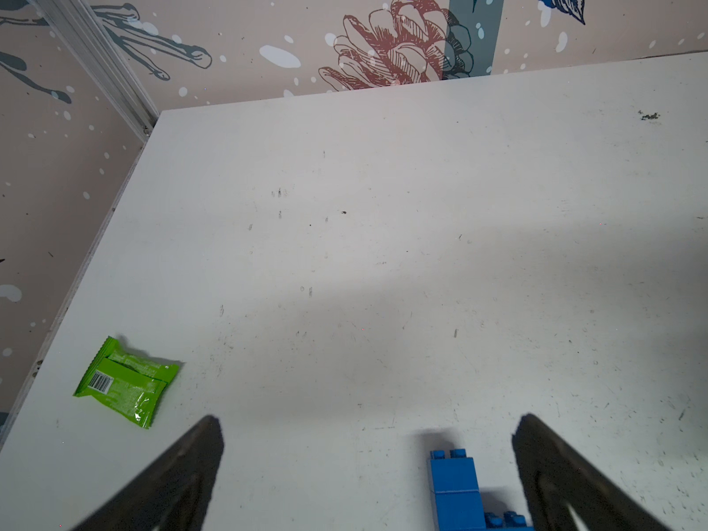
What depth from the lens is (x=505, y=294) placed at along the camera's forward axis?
30.7 centimetres

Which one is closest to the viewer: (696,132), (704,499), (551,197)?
(704,499)

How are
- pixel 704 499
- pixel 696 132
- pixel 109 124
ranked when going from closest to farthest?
pixel 704 499 < pixel 696 132 < pixel 109 124

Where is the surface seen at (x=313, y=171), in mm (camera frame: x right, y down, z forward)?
(-57, -126, 426)

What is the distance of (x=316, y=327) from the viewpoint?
1.025ft

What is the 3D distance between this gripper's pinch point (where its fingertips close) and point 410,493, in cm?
19.0

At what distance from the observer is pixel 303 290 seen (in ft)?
1.101

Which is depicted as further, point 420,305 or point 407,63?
point 407,63

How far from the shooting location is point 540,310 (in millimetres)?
295

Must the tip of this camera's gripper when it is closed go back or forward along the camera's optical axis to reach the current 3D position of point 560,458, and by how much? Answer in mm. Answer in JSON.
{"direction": "back", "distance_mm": 23}

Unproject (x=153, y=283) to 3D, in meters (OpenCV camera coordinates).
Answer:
(-0.235, 0.019, 0.362)

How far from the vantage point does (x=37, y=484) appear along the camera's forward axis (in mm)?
272

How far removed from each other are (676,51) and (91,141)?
99.8cm

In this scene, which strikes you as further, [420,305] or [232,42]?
[232,42]

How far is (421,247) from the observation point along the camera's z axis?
34.6 cm

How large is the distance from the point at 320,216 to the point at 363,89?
0.879 feet

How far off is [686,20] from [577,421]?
65.8cm

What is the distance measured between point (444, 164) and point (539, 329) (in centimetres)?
23.1

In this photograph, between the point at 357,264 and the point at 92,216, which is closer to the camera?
the point at 357,264

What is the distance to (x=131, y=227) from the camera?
1.343 feet

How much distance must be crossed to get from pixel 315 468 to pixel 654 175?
0.503 meters

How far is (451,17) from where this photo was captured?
1.513ft

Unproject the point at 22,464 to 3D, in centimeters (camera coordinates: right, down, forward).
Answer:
(-29.5, 16.6, 28.2)

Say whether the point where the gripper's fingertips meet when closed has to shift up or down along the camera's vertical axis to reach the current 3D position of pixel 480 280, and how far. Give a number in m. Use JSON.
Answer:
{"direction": "up", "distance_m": 0.034}

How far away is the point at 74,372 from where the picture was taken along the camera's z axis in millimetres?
319

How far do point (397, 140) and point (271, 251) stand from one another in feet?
0.789

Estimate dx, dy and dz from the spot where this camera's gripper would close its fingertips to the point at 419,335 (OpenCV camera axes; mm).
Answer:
(62, 17, 201)
